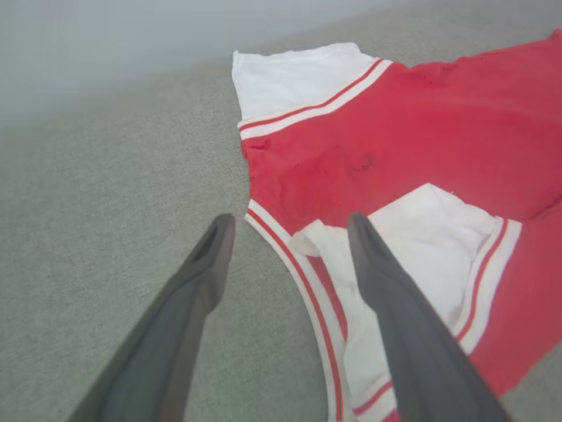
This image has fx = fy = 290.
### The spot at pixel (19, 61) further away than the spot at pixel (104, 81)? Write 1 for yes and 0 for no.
0

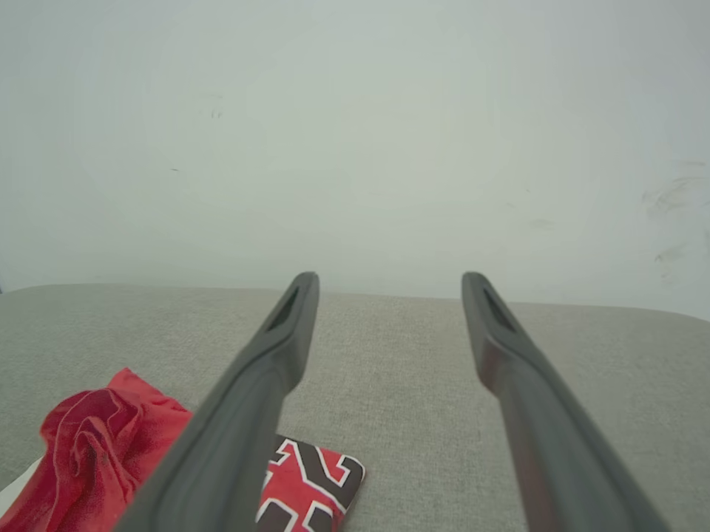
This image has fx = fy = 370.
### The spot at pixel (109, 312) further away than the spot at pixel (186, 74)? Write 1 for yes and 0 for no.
0

